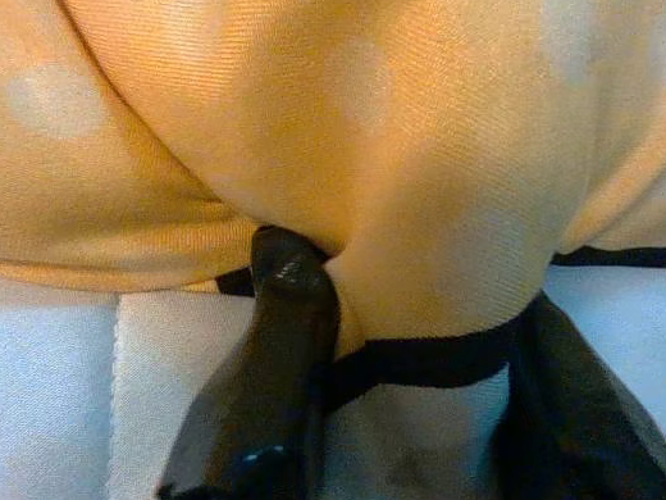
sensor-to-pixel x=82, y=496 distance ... 9 centimeters
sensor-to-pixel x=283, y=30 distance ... 6 centimeters
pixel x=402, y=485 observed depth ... 8 centimeters
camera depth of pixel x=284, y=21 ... 6 centimeters
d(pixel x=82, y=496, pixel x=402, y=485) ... 5 centimeters
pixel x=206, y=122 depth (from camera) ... 7 centimeters
